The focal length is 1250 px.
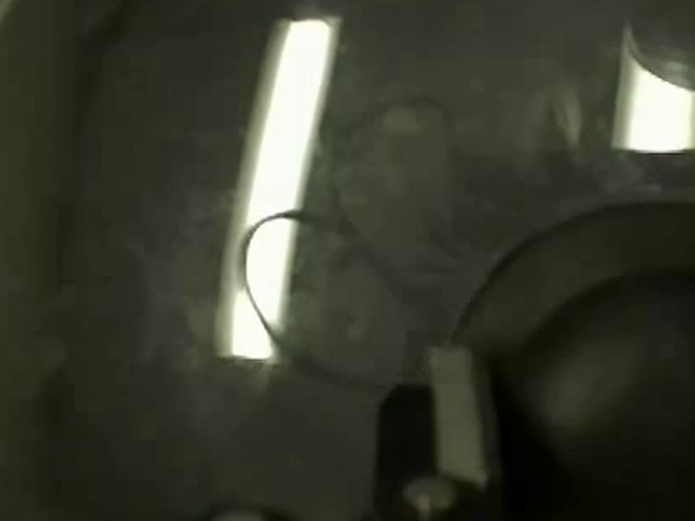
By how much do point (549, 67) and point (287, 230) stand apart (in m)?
0.051

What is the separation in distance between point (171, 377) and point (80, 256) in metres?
0.026

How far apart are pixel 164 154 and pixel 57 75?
0.070 ft

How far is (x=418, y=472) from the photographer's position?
0.453ft

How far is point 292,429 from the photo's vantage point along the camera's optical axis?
213 millimetres

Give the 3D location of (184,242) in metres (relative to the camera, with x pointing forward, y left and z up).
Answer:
(0.215, 0.027, 0.003)

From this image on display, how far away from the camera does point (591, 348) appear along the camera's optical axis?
151 millimetres

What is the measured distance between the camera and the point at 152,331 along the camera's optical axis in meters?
0.217

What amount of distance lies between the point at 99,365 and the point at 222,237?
0.031 meters

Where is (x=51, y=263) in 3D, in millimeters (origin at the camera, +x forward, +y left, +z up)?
(216, 50, -1)

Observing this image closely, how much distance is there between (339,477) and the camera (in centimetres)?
21.0

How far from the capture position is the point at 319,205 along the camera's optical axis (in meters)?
0.210

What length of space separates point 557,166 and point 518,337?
0.053 metres

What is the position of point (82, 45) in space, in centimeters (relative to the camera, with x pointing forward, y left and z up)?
(21.1, 4.3, 3.5)

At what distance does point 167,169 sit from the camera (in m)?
0.214

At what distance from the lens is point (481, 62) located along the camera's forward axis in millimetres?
204

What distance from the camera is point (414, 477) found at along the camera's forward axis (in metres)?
0.128
